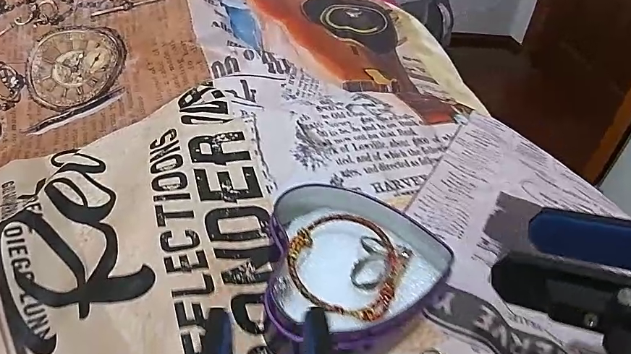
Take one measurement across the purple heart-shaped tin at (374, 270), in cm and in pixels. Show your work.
Actual span ≈ 8.6 cm
Edge pixels: (277, 261), (448, 278)
Span in the image = √((448 - 277)² + (278 - 261)²) = 172 px
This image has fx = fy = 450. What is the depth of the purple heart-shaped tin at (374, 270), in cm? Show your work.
Depth = focal length · actual span / span in the image = 450 · 8.6 / 172 = 22.5 cm
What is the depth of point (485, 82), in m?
1.717
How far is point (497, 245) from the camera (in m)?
0.263
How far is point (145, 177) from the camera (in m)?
0.284
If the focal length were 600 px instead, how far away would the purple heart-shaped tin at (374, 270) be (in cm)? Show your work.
Depth = focal length · actual span / span in the image = 600 · 8.6 / 172 = 30.0 cm
